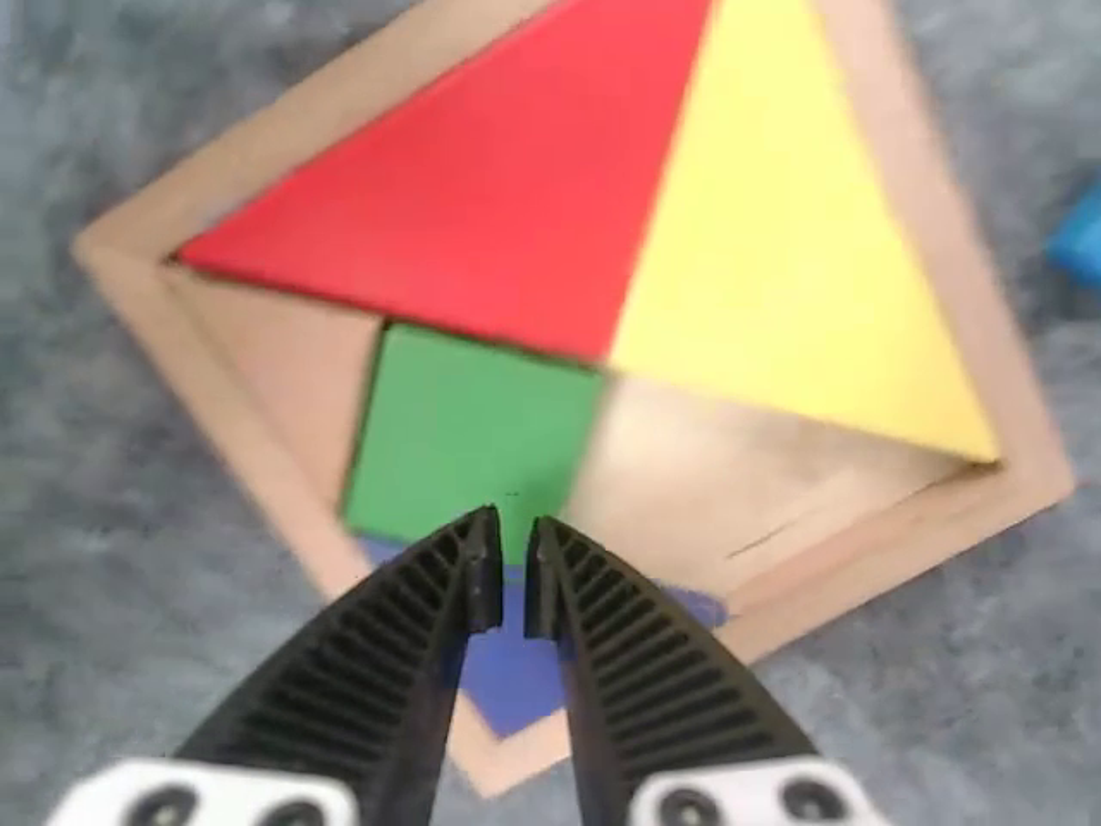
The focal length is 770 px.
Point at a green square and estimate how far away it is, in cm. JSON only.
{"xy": [475, 422], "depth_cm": 12.7}
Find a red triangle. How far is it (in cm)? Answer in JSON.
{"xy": [484, 210], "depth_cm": 12.0}
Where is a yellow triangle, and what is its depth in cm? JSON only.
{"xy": [781, 293], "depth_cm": 12.5}
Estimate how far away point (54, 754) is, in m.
0.152
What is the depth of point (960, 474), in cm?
13.6
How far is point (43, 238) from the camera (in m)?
0.127
